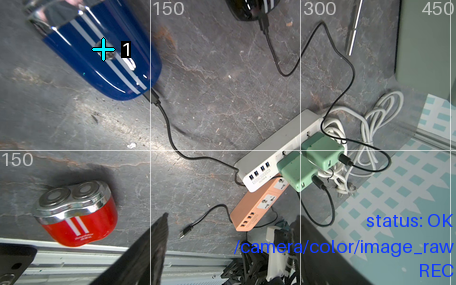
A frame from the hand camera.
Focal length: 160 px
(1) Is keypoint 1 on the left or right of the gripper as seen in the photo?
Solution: Left
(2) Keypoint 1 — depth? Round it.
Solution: 10 cm
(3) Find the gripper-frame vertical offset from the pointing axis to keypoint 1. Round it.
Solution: Up 9 cm
